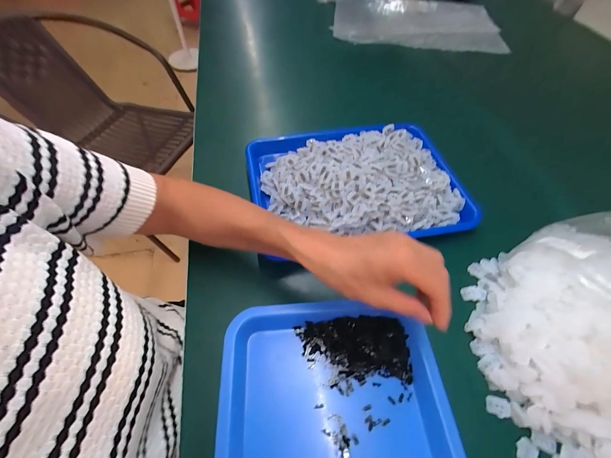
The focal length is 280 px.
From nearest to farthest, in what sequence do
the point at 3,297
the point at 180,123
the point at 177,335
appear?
1. the point at 3,297
2. the point at 177,335
3. the point at 180,123

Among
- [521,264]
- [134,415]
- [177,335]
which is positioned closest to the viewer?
[134,415]

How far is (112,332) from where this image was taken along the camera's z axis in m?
0.220

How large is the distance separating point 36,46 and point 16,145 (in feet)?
3.700

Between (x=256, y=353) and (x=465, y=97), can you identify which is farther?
(x=465, y=97)

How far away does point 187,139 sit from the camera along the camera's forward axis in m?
1.045

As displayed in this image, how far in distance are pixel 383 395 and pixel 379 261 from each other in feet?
0.545

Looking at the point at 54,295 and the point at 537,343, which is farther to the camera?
the point at 537,343

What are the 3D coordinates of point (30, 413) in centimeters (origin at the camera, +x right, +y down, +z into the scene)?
(-16.3, 11.0, 16.4)

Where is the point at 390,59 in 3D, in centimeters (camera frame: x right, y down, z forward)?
(24.8, -49.5, 80.6)

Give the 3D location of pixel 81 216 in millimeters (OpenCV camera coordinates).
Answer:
(-199, -11, 246)

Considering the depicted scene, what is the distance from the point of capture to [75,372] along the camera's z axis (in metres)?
0.190

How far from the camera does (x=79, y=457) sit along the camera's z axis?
180mm

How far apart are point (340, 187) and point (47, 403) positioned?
347mm

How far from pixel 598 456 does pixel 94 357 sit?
1.490 ft

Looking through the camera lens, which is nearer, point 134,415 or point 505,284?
point 134,415

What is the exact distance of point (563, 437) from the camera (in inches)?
10.87

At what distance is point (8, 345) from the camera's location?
0.164m

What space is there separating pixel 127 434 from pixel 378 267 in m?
0.236

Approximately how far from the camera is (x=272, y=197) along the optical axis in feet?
1.435

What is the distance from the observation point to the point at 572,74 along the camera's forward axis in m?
1.195

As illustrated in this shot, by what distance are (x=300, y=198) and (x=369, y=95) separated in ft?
2.713

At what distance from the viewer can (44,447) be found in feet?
0.550
